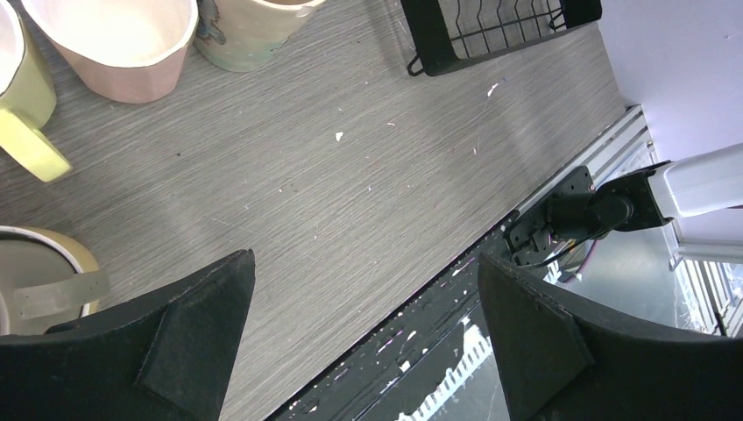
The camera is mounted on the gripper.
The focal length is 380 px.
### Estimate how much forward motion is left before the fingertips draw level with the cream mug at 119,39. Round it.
0.20 meters.

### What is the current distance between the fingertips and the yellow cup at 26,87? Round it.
0.20 meters.

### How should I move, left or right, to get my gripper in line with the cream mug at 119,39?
Left.

